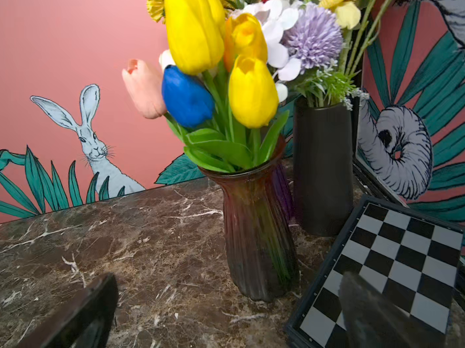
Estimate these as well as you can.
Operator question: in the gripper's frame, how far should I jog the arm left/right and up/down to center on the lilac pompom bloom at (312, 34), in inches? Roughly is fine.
3 in right, 4 in up

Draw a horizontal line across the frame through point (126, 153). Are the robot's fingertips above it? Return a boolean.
false

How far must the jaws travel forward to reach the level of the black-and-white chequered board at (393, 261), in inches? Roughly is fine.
5 in

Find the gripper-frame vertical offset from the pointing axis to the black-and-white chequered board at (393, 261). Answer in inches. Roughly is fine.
6 in down

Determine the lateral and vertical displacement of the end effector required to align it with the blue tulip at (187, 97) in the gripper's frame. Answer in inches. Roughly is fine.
1 in left, 2 in up

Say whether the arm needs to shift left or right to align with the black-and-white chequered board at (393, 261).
right

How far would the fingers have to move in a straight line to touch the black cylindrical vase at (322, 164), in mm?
263 mm

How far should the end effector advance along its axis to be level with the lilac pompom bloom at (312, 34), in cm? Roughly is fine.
16 cm

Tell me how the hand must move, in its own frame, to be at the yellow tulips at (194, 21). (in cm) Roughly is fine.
2 cm left, 10 cm up, 10 cm forward

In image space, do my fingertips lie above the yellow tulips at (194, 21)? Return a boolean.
false

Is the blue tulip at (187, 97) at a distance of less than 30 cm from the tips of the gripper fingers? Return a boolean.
true

